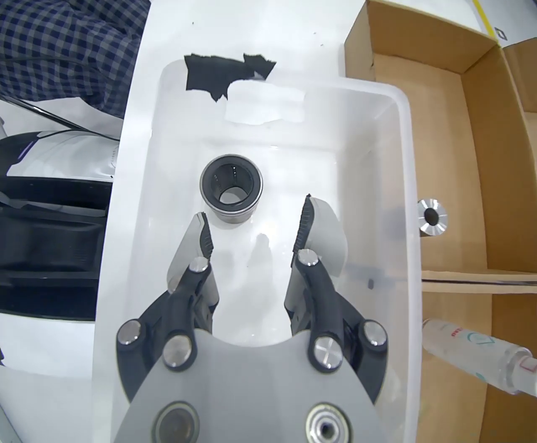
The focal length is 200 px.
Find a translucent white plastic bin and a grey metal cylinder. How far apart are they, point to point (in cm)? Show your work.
Translucent white plastic bin: at (349, 154), depth ≈ 22.7 cm
Grey metal cylinder: at (431, 212), depth ≈ 19.0 cm
Offset across the image ≈ 9.6 cm
Depth offset = 22.7 - 19.0 = 3.7 cm
Total distance = sqrt(offset across the image^2 + depth offset^2) = sqrt(9.6^2 + 3.7^2) = 10.3 cm
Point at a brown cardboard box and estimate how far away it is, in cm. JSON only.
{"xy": [472, 148], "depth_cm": 26.4}
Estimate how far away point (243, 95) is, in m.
0.170
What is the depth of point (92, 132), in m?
0.466
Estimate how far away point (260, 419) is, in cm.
4.4
